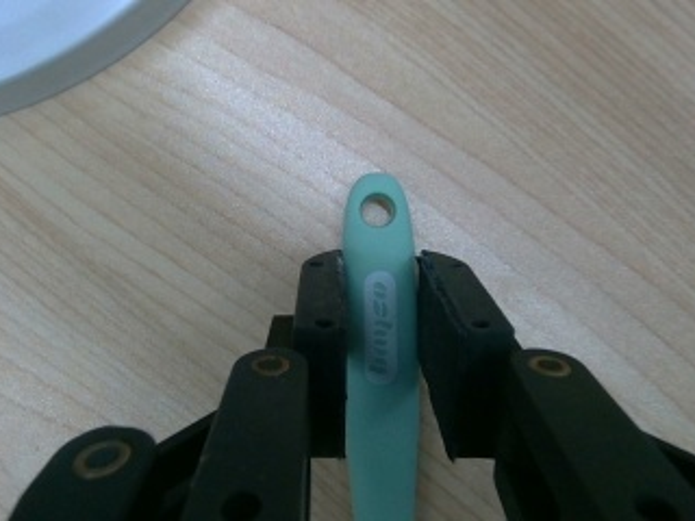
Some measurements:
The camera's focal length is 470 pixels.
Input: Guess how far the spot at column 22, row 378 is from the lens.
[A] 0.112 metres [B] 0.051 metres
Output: [A]
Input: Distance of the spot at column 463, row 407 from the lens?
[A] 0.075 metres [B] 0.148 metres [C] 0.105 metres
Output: [A]
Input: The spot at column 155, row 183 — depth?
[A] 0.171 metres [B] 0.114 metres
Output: [B]
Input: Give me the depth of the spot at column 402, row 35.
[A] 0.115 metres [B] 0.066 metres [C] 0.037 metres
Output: [A]
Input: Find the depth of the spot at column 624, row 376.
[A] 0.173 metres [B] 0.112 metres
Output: [B]
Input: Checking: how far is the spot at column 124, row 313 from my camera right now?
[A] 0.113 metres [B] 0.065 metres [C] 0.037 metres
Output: [A]
